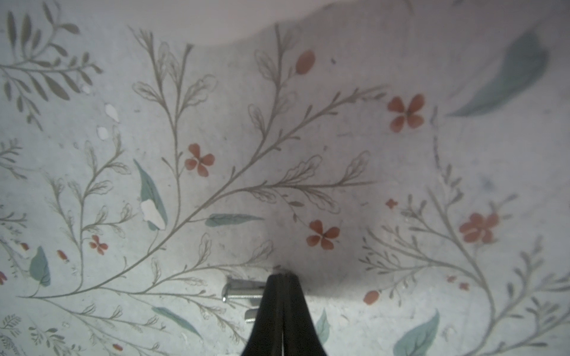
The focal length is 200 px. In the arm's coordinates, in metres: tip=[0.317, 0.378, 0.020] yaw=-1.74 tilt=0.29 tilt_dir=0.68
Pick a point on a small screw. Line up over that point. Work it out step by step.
Small screw: pixel (244, 293)
Where the gripper would land: (285, 279)
Offset right in the image: about -0.022 m
Offset up in the image: about -0.011 m
Image right, in the arm's axes = (cos(yaw), sin(yaw)) = (cos(-1.74), sin(-1.74)) = (-0.168, -0.986)
Image up, in the arm's axes = (-sin(yaw), cos(yaw)) = (0.986, -0.168)
Move = offset right * image right + offset up * image up = -0.022 * (-0.168, -0.986) + (-0.011) * (0.986, -0.168) = (-0.007, 0.024) m
New position = tip + move = (0.317, 0.378) + (-0.007, 0.024) = (0.310, 0.402) m
Length of the move = sqrt((-0.007)^2 + 0.024^2) = 0.025 m
Lined up before the move (within 0.02 m)? 0.025 >= 0.02, so no
